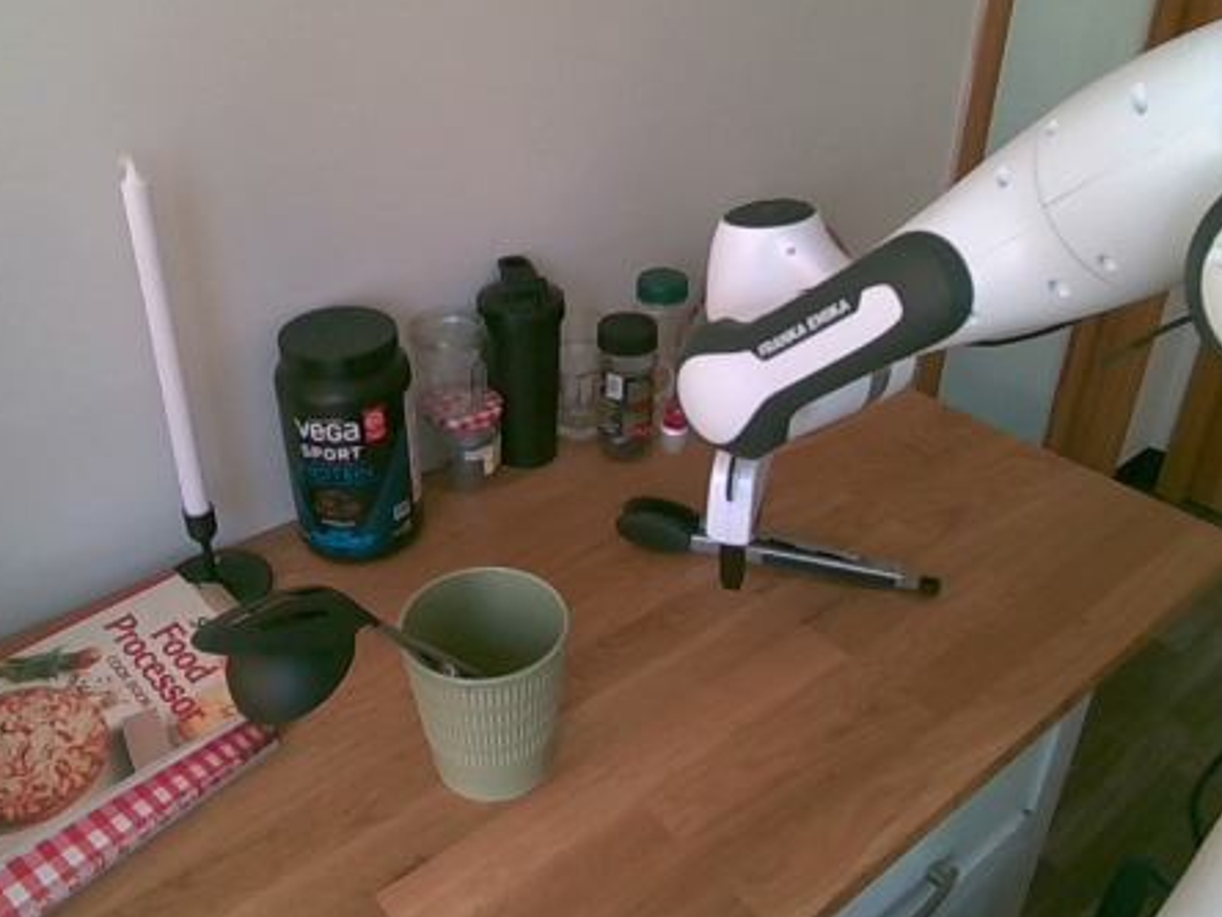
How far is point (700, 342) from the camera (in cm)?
73.6
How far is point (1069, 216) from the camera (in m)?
0.52
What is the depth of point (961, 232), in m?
0.57
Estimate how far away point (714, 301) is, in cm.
83.4
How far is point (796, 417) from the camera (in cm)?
71.6
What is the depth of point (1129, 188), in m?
0.49
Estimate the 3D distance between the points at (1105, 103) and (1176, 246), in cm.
7.4
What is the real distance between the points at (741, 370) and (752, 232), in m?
0.14
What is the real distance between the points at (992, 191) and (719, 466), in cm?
33.9
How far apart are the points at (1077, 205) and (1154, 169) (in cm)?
4.0
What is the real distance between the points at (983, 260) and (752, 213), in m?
0.26
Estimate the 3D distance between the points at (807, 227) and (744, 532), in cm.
24.5
